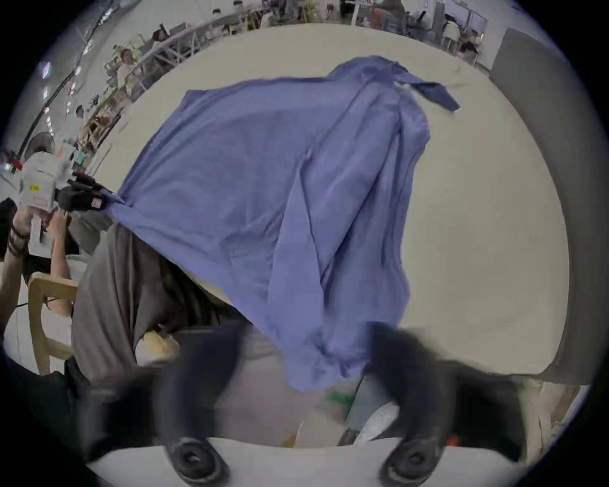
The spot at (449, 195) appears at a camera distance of 0.19 m.
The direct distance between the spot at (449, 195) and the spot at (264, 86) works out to 0.37 m.
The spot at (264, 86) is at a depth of 0.25 m.
